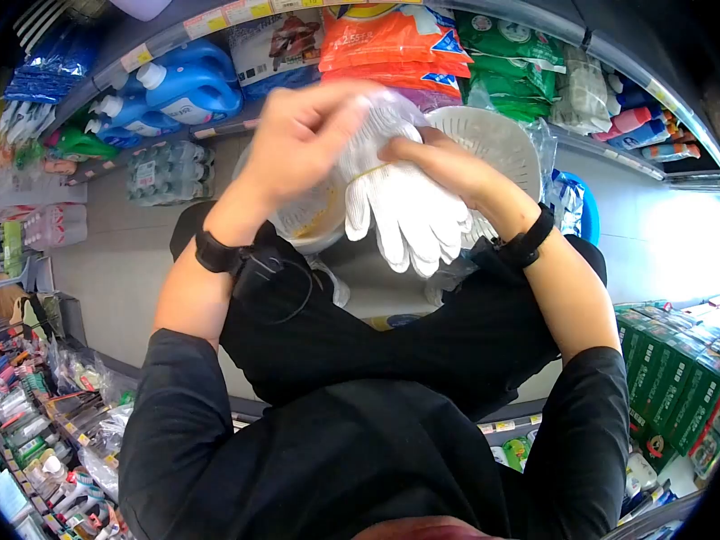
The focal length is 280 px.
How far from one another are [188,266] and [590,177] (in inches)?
70.92

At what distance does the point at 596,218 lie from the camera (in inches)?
23.61

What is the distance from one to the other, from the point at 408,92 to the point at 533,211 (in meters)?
0.447

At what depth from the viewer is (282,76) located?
0.548m

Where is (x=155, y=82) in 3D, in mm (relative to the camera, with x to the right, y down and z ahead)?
(-420, -391, 351)

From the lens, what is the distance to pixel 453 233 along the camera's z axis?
0.298 metres

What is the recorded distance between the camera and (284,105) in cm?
16.9

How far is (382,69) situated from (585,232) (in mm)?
711

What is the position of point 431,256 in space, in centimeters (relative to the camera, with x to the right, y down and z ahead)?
(8.2, -1.5, 30.9)

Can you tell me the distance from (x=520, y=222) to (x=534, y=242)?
28 millimetres

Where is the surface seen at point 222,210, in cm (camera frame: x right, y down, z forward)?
(-12.8, -5.5, 23.2)

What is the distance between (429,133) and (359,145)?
8.8 cm

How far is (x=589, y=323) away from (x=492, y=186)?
19.5cm

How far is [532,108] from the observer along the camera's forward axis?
20.40 inches

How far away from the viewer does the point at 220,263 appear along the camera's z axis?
10.02 inches

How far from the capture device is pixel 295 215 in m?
0.660

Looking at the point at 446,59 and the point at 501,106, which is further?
the point at 501,106

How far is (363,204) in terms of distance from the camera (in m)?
0.311

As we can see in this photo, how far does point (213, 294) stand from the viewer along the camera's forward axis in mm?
276
